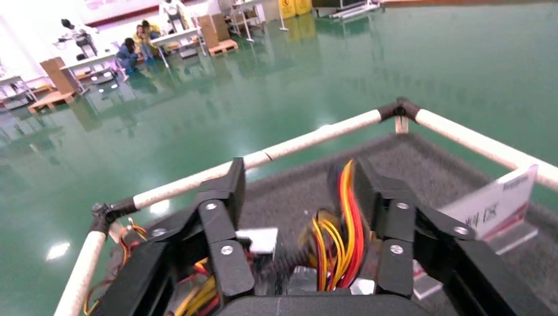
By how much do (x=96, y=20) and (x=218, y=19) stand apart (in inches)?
125.53

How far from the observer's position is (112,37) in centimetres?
780.7

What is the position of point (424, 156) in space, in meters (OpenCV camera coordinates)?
(0.293, -0.010, 0.587)

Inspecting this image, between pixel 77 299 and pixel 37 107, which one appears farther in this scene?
pixel 37 107

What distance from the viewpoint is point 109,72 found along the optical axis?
722.0cm

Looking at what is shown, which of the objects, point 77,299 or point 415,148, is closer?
point 77,299

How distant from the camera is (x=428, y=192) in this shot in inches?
19.80

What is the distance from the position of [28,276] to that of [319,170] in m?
2.222

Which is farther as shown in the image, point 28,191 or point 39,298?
point 28,191

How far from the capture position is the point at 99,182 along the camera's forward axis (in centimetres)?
282.1

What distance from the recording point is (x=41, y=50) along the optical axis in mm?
7111

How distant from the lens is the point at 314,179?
62.8 cm

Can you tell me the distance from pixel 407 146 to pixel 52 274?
223.7 cm

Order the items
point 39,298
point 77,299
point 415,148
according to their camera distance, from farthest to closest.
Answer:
point 39,298
point 415,148
point 77,299

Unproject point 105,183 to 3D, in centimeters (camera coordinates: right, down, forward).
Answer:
(-170.3, 21.6, 276.6)

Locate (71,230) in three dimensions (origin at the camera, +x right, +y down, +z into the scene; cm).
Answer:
(-161.6, 53.7, 219.0)

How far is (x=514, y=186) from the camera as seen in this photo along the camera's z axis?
36.6 centimetres

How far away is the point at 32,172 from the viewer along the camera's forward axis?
10.871 ft

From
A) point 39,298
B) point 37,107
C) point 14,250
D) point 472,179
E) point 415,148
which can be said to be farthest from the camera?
point 37,107

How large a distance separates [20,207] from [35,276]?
1241mm

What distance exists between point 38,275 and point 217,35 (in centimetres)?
747.9

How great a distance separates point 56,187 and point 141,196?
3051mm

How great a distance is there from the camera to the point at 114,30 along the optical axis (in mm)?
7763
